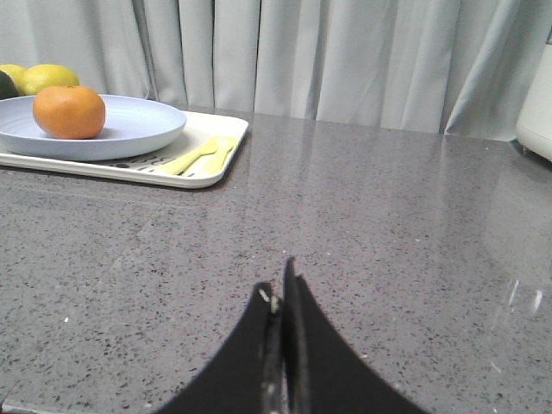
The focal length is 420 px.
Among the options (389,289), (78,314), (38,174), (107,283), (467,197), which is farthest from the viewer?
(467,197)

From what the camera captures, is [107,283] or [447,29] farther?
[447,29]

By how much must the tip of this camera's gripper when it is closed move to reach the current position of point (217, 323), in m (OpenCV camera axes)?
(-0.035, 0.040, 0.127)

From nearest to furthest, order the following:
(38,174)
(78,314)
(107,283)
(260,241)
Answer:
(78,314) → (107,283) → (260,241) → (38,174)

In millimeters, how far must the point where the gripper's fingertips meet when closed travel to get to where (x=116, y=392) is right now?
122

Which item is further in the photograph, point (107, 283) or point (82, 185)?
point (82, 185)

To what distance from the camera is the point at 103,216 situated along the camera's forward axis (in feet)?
1.126

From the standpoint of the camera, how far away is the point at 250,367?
7.3cm

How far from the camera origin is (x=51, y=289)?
256 millimetres

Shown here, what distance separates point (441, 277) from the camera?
1.031 ft

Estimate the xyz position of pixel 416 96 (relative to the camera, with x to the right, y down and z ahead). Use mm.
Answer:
(239, -168, 713)

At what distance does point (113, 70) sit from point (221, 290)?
617 millimetres

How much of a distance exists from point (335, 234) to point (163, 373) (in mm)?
192

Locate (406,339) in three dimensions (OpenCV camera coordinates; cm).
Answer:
(7.7, 8.2, 24.8)

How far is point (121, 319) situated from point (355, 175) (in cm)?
33.3

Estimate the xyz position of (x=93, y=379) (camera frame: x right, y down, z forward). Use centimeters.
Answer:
(-8.4, 8.5, 20.0)

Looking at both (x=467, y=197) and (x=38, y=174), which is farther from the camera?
(x=467, y=197)

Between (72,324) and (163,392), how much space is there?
0.070m

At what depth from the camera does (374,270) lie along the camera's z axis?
312mm

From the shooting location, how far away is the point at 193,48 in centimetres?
72.9

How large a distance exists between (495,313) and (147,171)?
0.332m

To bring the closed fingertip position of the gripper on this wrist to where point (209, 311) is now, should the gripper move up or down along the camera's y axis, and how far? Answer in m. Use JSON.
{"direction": "down", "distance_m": 0.036}

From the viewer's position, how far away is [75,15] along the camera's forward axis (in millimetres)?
717

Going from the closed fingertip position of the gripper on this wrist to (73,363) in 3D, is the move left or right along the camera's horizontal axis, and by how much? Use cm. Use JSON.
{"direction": "left", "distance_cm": 10.0}

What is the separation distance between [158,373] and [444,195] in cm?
37.0

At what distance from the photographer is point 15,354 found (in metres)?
0.209

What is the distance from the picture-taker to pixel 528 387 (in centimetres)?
22.3
